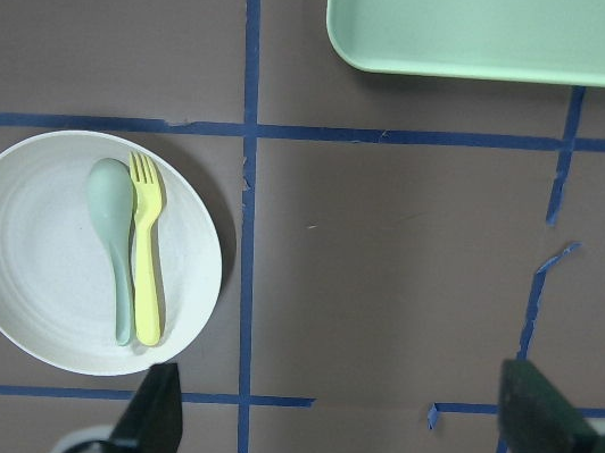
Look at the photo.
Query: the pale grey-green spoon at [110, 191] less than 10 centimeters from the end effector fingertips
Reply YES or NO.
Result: NO
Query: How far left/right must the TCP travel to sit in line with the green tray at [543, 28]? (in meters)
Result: Close to 0.155 meters to the right.
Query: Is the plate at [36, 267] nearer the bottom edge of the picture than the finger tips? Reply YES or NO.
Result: NO.
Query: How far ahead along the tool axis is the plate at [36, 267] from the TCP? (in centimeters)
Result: 27.1 centimeters.
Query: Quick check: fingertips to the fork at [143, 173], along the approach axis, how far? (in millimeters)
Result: 254 millimeters along the approach axis.
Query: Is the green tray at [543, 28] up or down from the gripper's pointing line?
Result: Move up.
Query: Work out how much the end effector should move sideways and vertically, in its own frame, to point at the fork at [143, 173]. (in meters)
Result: In gripper coordinates, pointing the fingers straight at the fork at [143, 173] calls for a shift of 0.136 meters to the left and 0.042 meters up.
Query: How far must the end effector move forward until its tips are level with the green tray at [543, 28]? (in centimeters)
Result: About 25.5 centimeters along the axis.
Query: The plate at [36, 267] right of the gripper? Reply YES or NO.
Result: NO
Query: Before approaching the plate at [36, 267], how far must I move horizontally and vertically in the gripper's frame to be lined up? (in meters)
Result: You'd move 0.234 meters to the left and 0.036 meters down.
